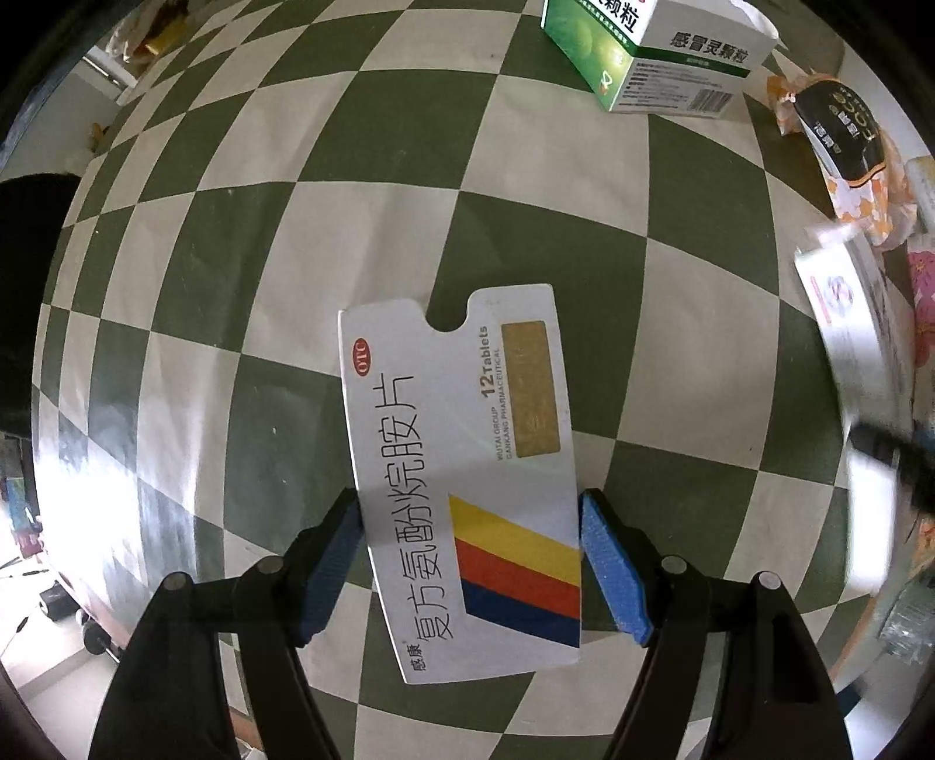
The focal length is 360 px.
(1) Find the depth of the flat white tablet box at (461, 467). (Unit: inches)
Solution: Around 4.1 in
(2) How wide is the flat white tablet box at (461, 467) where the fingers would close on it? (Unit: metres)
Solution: Around 0.068 m
